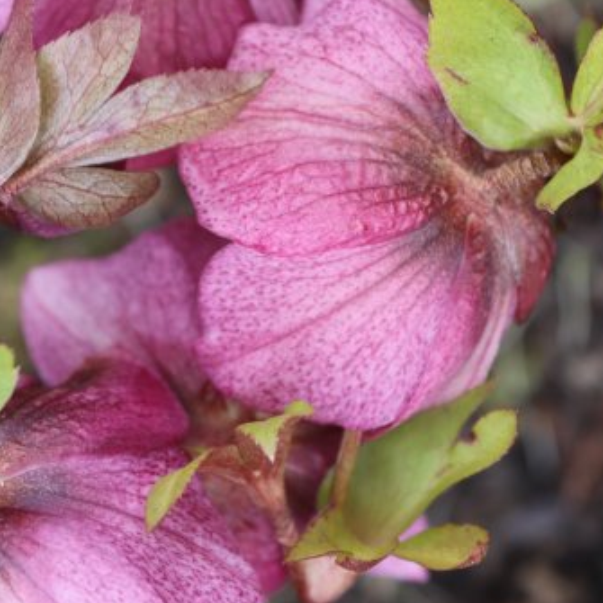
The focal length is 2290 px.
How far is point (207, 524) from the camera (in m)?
0.274
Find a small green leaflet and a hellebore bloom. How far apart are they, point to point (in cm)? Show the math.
Small green leaflet: at (413, 486), depth ≈ 28.3 cm
Hellebore bloom: at (359, 216), depth ≈ 26.9 cm
Gap in the image plane ≈ 3.4 cm
Depth gap = 28.3 - 26.9 = 1.4 cm
Straight-line distance = √(gap in the image plane² + depth gap²) = √(3.4² + 1.4²) = 3.7 cm
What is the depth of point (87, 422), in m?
0.274
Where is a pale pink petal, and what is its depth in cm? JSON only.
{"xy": [351, 326], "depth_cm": 27.5}
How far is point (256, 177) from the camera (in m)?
0.270
